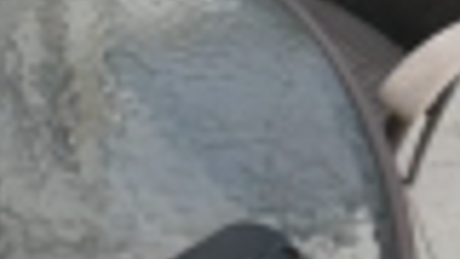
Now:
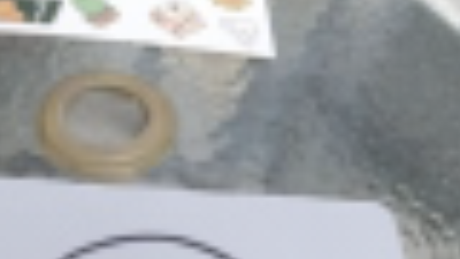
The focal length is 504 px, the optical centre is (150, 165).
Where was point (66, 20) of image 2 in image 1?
out of view
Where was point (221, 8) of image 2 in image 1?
out of view
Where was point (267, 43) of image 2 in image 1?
out of view
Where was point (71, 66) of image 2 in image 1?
out of view
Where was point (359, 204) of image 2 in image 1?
out of view
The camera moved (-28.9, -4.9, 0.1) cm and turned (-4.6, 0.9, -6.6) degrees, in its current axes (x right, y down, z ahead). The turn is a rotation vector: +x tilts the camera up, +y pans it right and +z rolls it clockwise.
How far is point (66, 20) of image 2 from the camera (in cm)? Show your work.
In image 1: out of view, so can't triangulate
Depth by eye ≈ 32.9 cm
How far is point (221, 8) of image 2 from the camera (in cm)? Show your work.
In image 1: out of view, so can't triangulate
Depth by eye ≈ 34.9 cm
